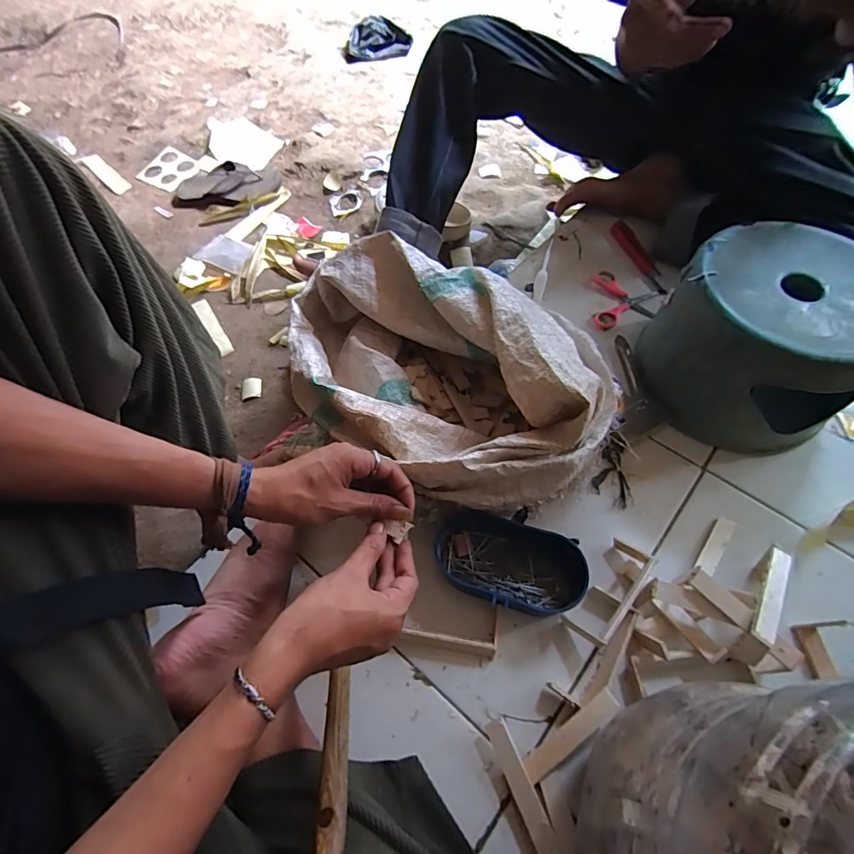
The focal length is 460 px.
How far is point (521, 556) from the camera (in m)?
0.474
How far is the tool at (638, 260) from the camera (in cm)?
77.0
